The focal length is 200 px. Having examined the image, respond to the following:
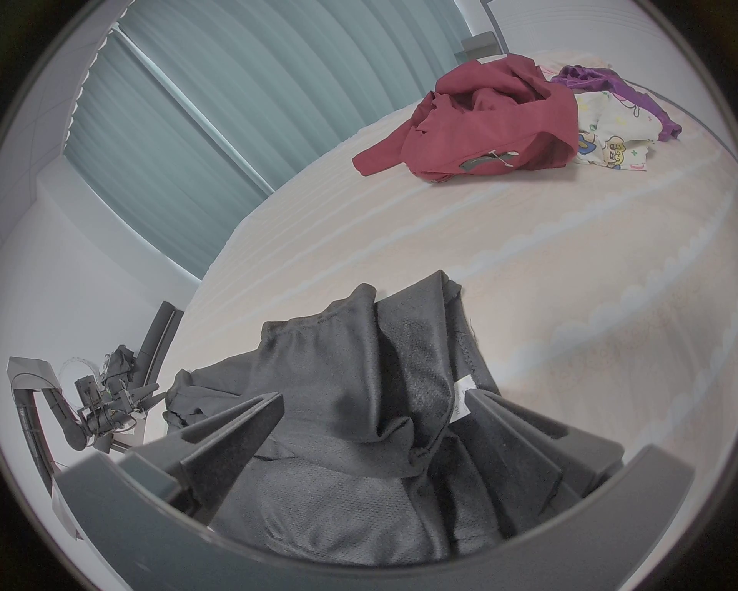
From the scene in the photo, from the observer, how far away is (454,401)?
0.326ft

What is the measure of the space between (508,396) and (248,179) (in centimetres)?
185.0

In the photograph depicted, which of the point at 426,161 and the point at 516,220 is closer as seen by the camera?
the point at 516,220

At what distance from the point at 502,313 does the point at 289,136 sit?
5.228 ft

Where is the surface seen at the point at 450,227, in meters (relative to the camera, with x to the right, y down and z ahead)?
(0.078, -0.065, 0.176)

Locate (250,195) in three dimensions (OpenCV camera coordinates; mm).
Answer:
(-971, -822, 1388)

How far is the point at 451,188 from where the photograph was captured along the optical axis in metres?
0.21

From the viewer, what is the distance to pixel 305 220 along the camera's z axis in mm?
402

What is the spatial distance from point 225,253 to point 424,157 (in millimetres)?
1037

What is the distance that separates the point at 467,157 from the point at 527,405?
20.6cm

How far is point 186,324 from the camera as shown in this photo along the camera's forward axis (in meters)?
0.62

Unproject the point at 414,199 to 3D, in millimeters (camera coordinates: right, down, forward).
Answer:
(57, -120, 231)

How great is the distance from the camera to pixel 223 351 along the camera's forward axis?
0.971ft

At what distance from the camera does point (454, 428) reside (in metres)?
0.09

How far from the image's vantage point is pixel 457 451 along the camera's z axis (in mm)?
85

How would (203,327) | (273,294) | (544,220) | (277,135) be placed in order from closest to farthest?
(544,220)
(273,294)
(203,327)
(277,135)

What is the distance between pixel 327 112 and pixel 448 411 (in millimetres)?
1546

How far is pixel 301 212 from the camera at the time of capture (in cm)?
45.5

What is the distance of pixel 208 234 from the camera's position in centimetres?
165.0

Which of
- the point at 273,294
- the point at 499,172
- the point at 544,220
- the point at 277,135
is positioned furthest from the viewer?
the point at 277,135

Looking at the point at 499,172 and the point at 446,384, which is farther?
the point at 499,172

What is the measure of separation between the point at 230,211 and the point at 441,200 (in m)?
1.96

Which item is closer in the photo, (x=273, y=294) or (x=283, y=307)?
(x=283, y=307)
